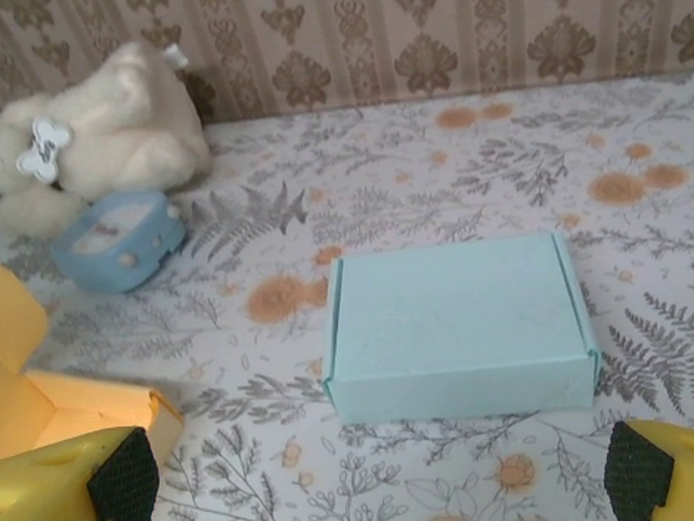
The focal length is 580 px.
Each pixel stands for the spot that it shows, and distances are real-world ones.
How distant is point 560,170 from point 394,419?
264 millimetres

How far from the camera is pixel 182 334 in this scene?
43.9cm

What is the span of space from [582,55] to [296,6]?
0.30 metres

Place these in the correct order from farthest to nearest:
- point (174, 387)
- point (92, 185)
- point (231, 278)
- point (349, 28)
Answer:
point (349, 28) > point (92, 185) > point (231, 278) > point (174, 387)

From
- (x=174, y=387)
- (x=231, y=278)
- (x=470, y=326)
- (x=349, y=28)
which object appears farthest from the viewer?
(x=349, y=28)

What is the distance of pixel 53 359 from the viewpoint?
0.45 m

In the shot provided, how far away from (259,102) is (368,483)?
48.1 centimetres

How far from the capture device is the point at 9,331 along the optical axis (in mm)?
367

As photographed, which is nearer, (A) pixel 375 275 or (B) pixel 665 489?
(B) pixel 665 489

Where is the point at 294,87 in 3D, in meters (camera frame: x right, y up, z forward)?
(-0.060, 0.198, 0.655)

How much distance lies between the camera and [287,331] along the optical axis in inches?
16.50

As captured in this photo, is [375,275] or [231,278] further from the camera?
[231,278]

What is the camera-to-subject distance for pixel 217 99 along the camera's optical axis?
680 mm

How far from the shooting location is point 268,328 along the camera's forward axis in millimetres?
424

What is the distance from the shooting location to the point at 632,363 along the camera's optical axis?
34.0 centimetres

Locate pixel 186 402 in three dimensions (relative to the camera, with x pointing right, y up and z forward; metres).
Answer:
(-0.106, -0.094, 0.394)

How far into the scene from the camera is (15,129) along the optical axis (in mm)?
522

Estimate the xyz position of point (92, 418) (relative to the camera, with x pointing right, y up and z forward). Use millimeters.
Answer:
(-168, -104, 393)

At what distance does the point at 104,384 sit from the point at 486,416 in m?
0.23

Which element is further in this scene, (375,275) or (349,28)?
(349,28)

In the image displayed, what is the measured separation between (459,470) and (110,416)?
226 mm

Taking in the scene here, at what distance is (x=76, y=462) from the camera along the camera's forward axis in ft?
0.26

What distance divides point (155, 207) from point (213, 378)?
0.16 meters
